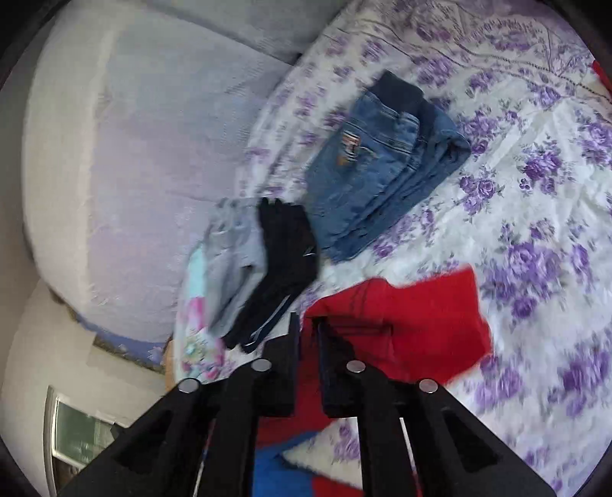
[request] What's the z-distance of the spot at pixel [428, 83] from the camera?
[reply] approximately 24.8 centimetres
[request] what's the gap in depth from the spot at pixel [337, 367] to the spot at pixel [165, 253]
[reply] approximately 67.5 centimetres
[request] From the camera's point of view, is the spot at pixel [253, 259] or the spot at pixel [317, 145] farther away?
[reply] the spot at pixel [317, 145]
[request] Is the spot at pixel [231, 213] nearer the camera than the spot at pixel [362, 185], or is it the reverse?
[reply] the spot at pixel [362, 185]
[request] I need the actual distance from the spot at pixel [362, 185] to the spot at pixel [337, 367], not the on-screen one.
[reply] approximately 20.7 centimetres
